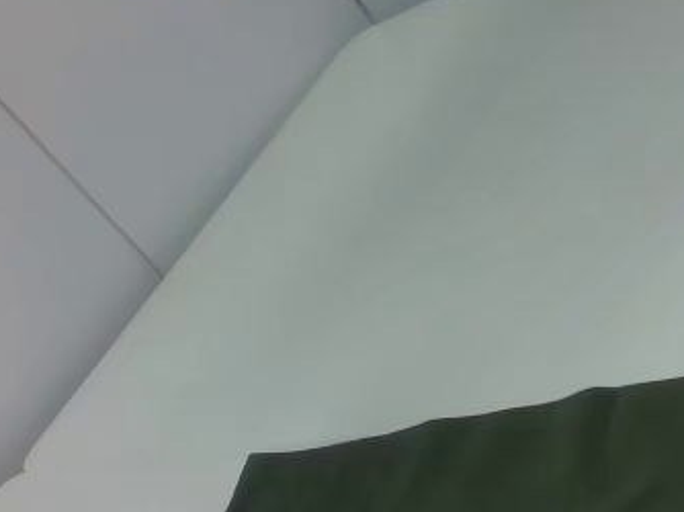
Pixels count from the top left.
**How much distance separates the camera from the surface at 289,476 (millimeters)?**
698 millimeters

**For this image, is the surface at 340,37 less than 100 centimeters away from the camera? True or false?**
false

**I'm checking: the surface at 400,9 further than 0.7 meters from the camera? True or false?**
true

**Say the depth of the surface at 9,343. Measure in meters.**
1.033 meters

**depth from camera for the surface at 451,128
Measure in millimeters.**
943 millimeters

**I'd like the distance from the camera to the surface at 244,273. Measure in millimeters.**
1002 millimeters

